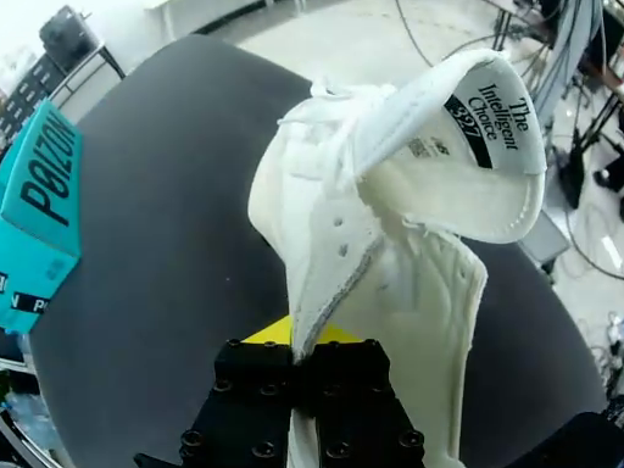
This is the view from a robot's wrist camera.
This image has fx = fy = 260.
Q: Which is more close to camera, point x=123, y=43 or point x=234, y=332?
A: point x=234, y=332
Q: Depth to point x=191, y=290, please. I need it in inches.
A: 8.9 inches
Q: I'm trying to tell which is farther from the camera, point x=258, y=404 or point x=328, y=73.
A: point x=328, y=73
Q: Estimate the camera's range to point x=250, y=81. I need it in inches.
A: 13.3 inches
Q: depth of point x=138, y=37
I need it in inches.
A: 61.6 inches
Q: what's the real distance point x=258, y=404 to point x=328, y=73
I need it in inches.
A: 70.7 inches
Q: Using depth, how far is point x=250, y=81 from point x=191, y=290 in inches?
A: 12.3 inches
